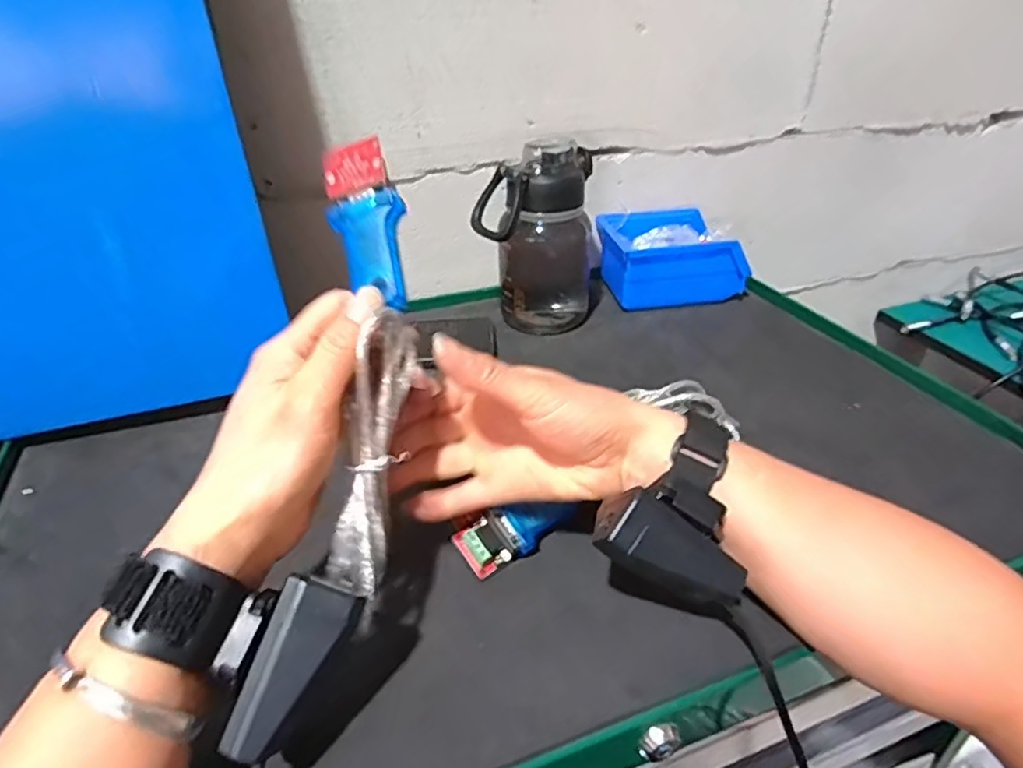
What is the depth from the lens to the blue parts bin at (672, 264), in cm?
66.5
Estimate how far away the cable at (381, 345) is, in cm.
29.1
